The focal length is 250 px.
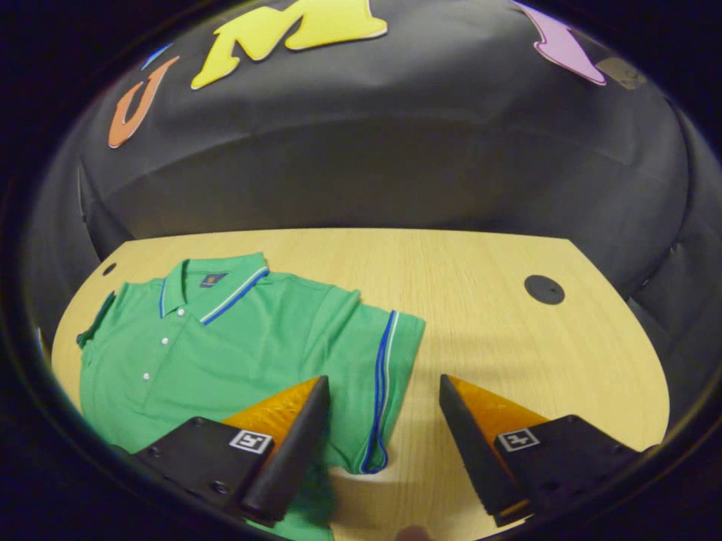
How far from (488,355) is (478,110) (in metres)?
0.321

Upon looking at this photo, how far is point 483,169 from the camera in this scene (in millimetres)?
277

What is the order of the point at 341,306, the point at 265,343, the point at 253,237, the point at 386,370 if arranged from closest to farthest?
the point at 386,370 → the point at 265,343 → the point at 341,306 → the point at 253,237

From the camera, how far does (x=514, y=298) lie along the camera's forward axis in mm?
215

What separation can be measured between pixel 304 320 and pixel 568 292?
30.4cm

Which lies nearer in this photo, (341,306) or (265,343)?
(265,343)

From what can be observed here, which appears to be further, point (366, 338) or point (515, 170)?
point (515, 170)

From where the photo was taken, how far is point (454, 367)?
0.530 feet

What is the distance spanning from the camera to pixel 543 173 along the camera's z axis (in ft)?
0.831

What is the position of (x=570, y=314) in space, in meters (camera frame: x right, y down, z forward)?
(0.224, 0.053, 0.182)

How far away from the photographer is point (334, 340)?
198mm

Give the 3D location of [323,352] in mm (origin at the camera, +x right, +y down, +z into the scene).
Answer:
(-32, 76, 188)

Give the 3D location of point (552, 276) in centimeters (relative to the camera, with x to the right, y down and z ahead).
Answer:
(24.4, 0.6, 23.7)

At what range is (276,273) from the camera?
28.4cm

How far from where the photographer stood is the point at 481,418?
0.262 feet

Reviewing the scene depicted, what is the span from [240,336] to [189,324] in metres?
0.078

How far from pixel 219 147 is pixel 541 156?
0.488 metres

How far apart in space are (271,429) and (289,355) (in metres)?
0.108

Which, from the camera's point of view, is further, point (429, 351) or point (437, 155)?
point (437, 155)

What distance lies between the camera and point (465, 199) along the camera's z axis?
32.0 cm

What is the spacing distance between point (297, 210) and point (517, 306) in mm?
344

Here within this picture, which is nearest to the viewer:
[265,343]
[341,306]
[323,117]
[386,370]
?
[386,370]

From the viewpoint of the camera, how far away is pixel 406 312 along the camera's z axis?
217 mm
